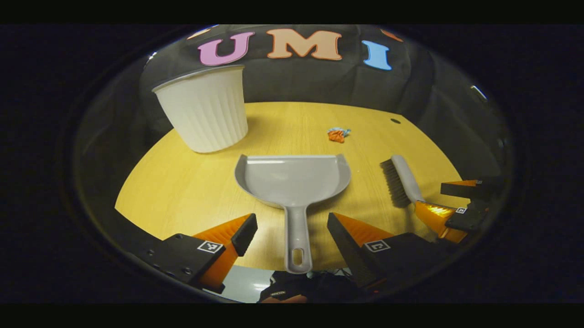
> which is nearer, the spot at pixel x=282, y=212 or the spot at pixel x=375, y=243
the spot at pixel x=375, y=243
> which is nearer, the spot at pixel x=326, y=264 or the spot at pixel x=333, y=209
the spot at pixel x=326, y=264
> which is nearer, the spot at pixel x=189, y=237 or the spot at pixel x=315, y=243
the spot at pixel x=189, y=237
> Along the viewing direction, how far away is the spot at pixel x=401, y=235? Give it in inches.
about 2.7 in
